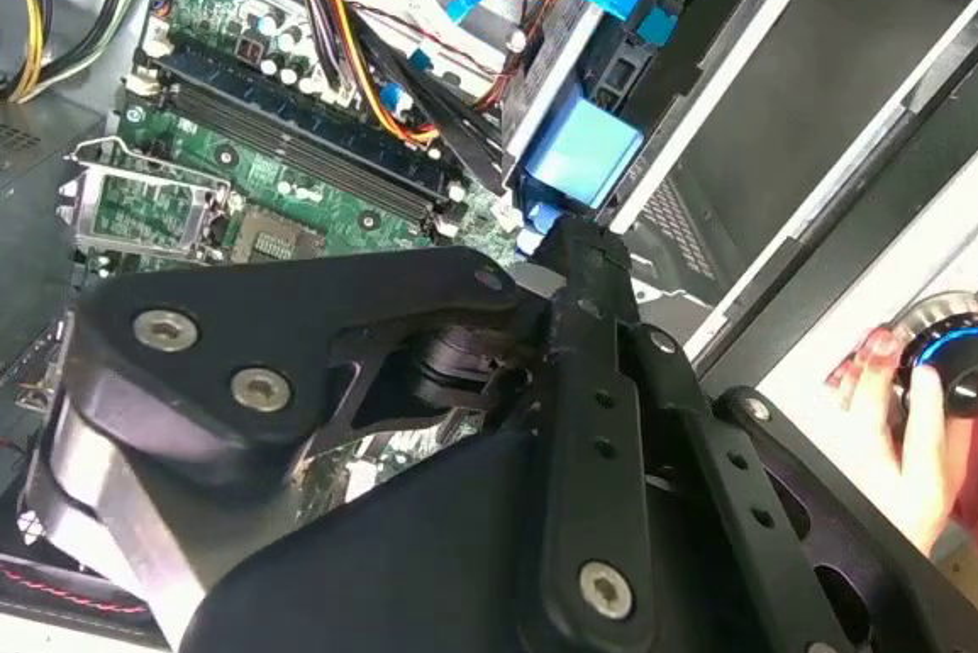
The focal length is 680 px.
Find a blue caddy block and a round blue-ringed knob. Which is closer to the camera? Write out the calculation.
Blue caddy block: at (577, 155), depth ≈ 19.1 cm
Round blue-ringed knob: at (953, 343), depth ≈ 39.9 cm
Depths: 19.1 < 39.9
Closer to the camera: blue caddy block
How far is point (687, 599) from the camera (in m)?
0.07
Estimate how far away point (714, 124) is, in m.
0.32
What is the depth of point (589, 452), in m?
0.08
